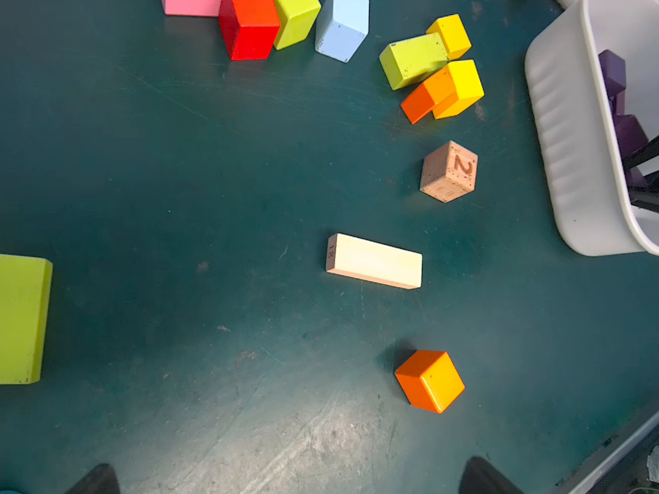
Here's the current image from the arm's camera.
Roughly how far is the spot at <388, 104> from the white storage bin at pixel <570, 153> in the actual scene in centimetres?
approximately 18.3 cm

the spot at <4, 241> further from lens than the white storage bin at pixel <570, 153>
no

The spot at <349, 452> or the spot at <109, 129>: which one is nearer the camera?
the spot at <109, 129>

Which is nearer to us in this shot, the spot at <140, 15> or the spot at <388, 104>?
the spot at <140, 15>

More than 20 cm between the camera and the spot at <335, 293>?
yes

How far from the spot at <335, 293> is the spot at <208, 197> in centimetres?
approximately 10.8 cm

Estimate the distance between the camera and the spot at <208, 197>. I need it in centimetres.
approximately 22.0 cm

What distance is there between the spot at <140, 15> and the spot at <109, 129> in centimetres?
approximately 7.8 cm

